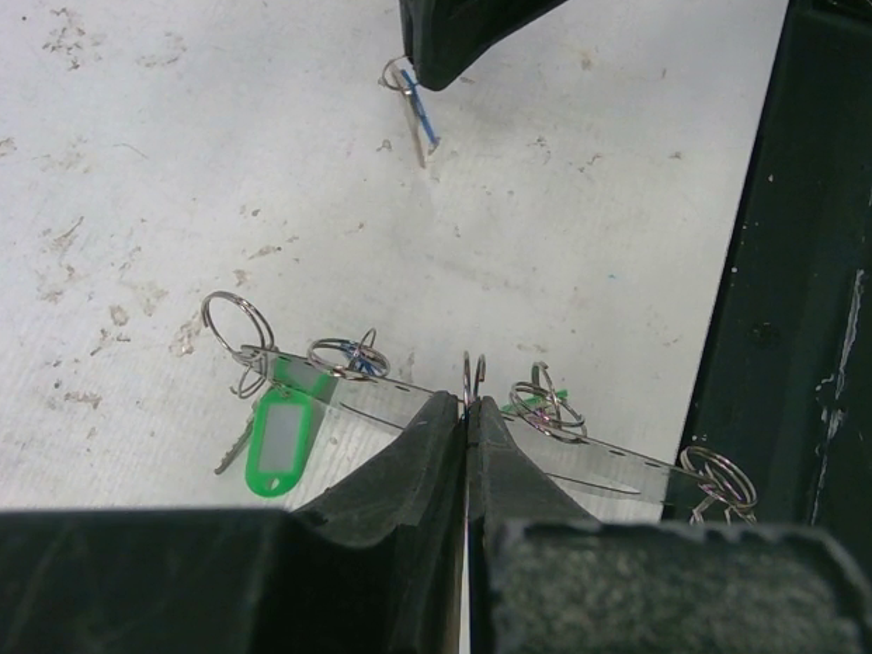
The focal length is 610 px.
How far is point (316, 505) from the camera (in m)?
0.08
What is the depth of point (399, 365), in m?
0.28
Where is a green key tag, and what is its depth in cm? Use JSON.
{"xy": [281, 435], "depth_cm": 26.3}
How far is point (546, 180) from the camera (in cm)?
30.5
